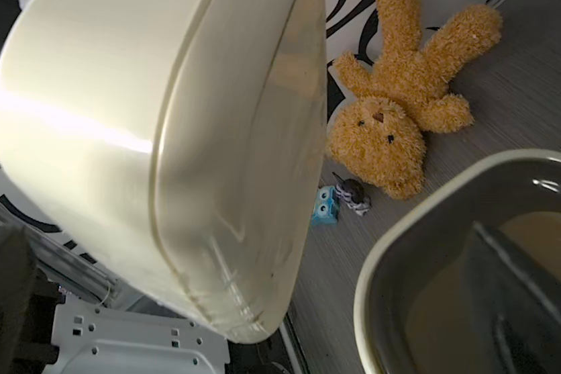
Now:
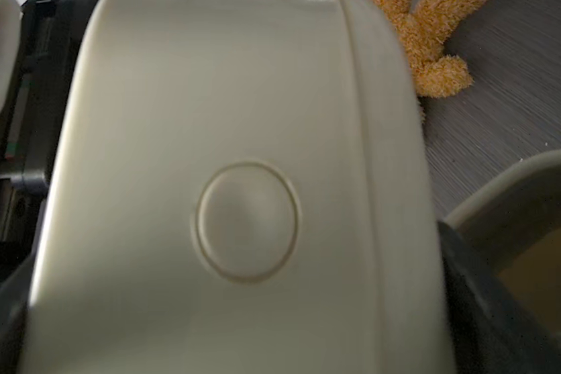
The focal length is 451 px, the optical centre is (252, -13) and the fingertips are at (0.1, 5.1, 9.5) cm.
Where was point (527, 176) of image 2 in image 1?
[491, 167]
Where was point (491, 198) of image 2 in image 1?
[459, 187]
